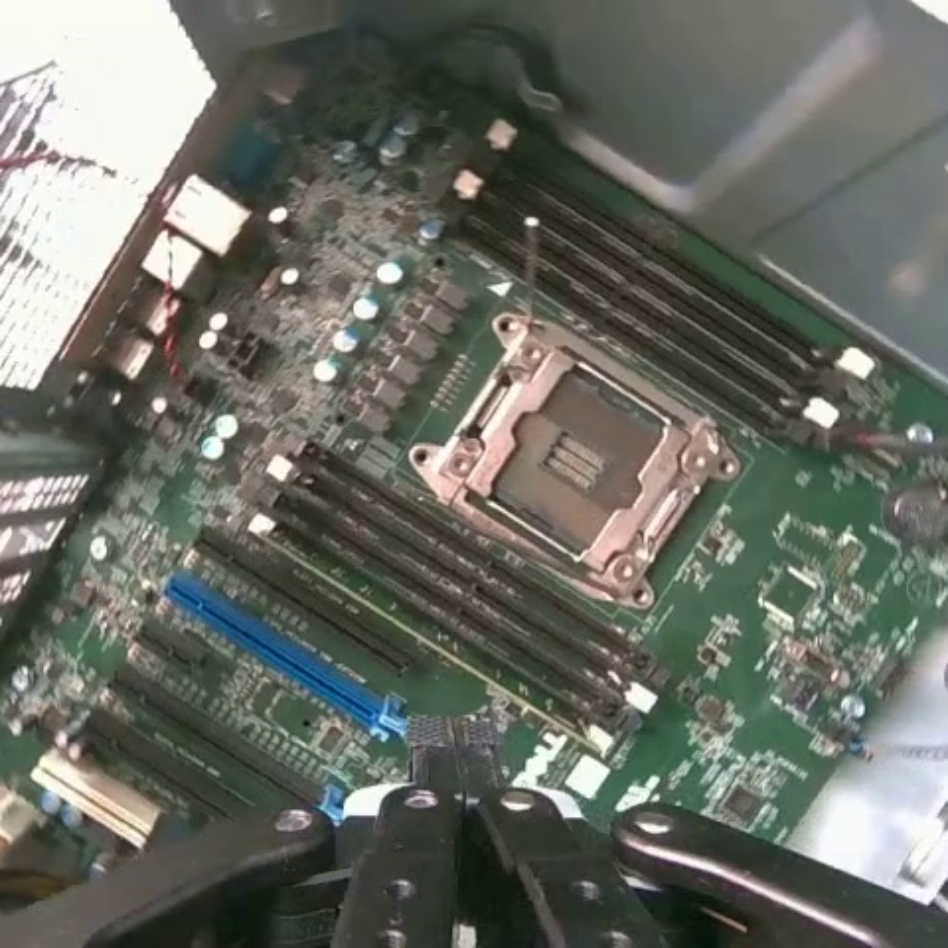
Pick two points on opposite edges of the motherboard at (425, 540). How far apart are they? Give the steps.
Actual size ~ 29.0 cm
Edges: (128, 401), (861, 745)
Size in the image = sqrt((861 - 128)**2 + (745 - 401)**2) = 810 px
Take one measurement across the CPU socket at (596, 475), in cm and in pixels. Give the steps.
Actual size ~ 8.3 cm
Edges: (476, 401), (674, 524)
Size in the image = sqrt((674 - 476)**2 + (524 - 401)**2) = 233 px
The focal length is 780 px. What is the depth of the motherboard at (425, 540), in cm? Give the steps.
Depth = focal length * actual size / size in the image = 780 * 29.0 / 810 = 27.9 cm
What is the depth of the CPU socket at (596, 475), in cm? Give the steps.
Depth = focal length * actual size / size in the image = 780 * 8.3 / 233 = 27.8 cm
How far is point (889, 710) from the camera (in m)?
0.287
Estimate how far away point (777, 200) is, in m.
0.234
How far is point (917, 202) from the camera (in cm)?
19.7
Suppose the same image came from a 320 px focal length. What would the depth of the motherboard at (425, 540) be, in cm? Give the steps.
Depth = focal length * actual size / size in the image = 320 * 29.0 / 810 = 11.5 cm
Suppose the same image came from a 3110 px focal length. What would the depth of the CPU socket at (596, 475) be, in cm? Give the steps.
Depth = focal length * actual size / size in the image = 3110 * 8.3 / 233 = 110.8 cm
